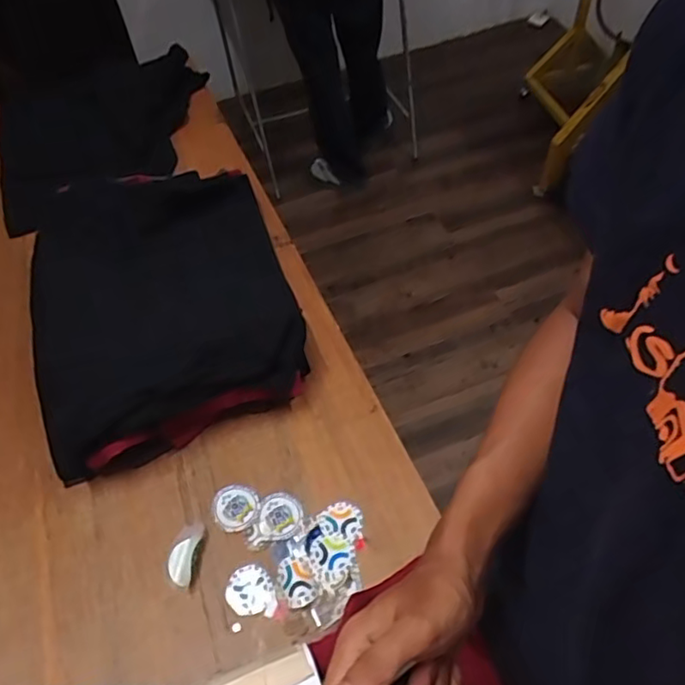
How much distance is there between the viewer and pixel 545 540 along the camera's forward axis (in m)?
0.437

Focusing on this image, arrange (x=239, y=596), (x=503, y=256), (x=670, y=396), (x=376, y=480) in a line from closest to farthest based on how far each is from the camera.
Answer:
(x=670, y=396)
(x=239, y=596)
(x=376, y=480)
(x=503, y=256)

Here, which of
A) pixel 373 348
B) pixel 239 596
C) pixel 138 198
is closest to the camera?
pixel 239 596

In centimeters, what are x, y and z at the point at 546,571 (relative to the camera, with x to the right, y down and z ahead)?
(14.7, 16.5, 43.5)

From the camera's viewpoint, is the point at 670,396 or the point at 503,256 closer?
the point at 670,396

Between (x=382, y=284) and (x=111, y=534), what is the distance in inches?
57.83

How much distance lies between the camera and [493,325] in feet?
6.505

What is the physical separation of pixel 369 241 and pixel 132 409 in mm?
1640

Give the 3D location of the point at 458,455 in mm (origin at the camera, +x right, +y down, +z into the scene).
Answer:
(323, 314, 1679)

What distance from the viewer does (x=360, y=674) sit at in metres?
0.329

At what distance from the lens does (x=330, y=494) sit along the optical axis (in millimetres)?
795

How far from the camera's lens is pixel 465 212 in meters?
2.370

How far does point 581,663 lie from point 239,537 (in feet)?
1.510

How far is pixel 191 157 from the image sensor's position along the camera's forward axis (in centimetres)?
130.0

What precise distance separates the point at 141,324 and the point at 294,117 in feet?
5.691

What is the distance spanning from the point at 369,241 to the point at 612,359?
195.1 centimetres

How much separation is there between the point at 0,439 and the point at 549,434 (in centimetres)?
75.1

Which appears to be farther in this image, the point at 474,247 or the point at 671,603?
the point at 474,247

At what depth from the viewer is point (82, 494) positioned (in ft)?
2.653

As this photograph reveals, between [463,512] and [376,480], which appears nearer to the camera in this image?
[463,512]

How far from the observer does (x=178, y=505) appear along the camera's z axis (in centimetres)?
79.0

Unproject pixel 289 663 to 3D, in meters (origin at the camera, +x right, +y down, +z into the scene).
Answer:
(-0.046, 0.278, 0.523)

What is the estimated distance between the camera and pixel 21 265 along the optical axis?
1.091 meters
